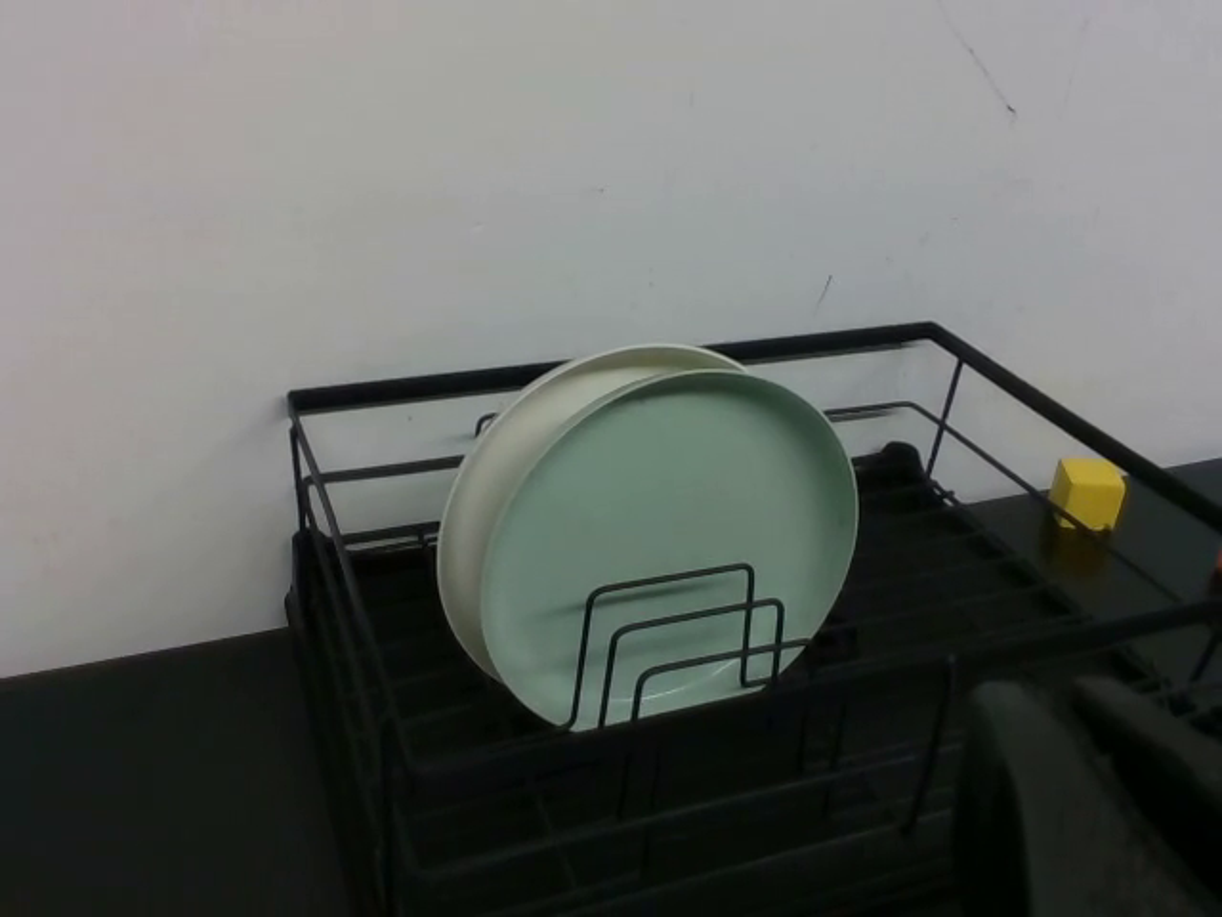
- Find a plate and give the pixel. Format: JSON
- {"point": [671, 509]}
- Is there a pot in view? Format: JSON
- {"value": false}
